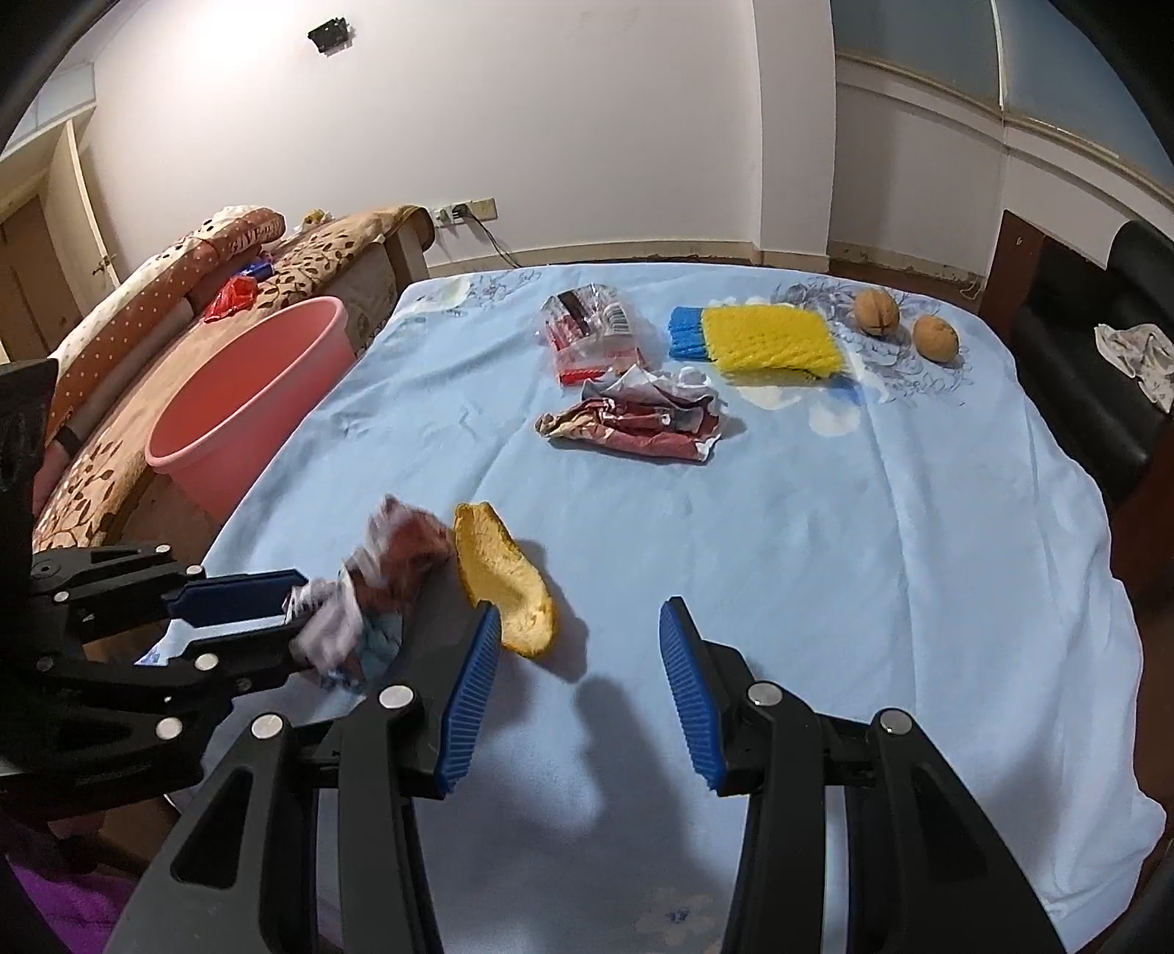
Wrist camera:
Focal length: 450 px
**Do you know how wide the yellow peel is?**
2.8 centimetres

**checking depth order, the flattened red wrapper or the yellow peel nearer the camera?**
the yellow peel

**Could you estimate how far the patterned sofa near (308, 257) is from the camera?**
61.9 centimetres

